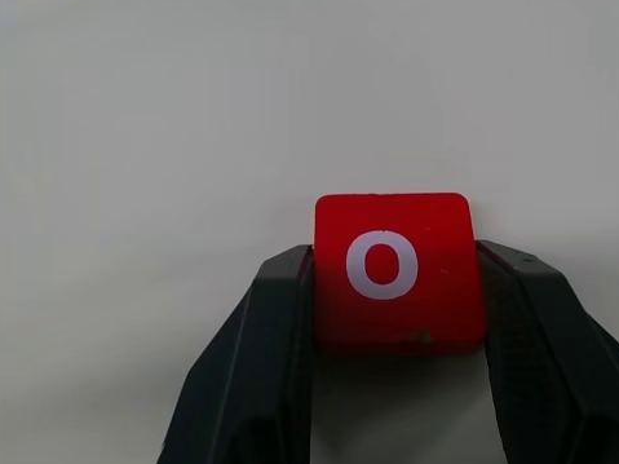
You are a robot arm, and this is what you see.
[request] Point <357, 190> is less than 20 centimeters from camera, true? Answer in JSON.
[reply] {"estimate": true}
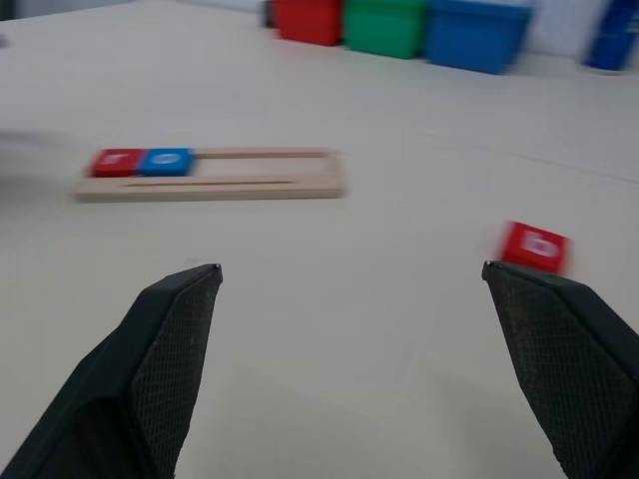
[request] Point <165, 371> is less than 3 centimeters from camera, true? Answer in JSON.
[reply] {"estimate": false}
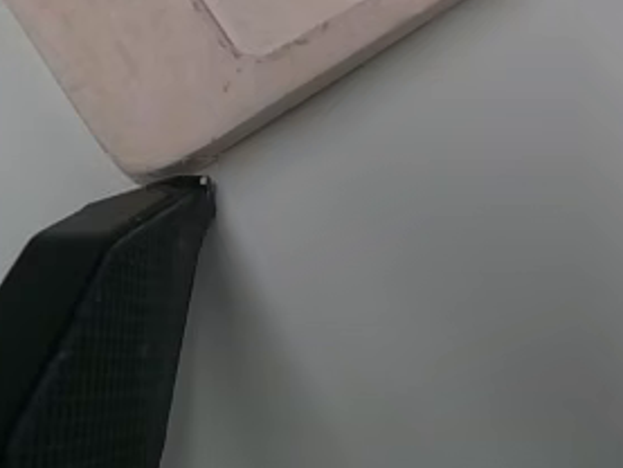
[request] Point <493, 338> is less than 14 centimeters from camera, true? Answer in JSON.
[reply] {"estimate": true}
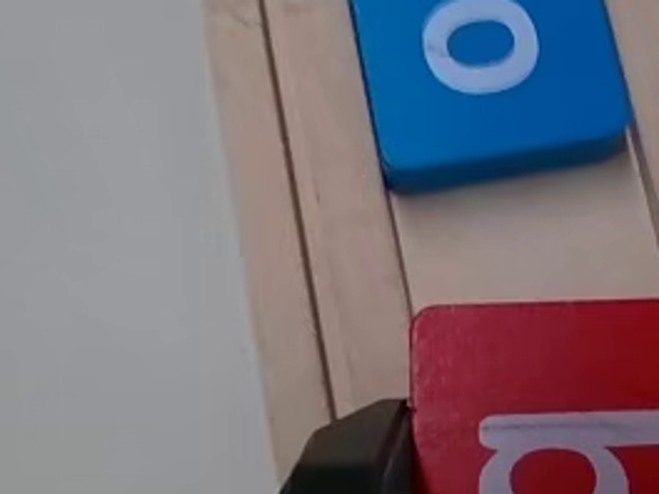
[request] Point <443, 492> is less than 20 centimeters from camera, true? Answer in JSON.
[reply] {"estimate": true}
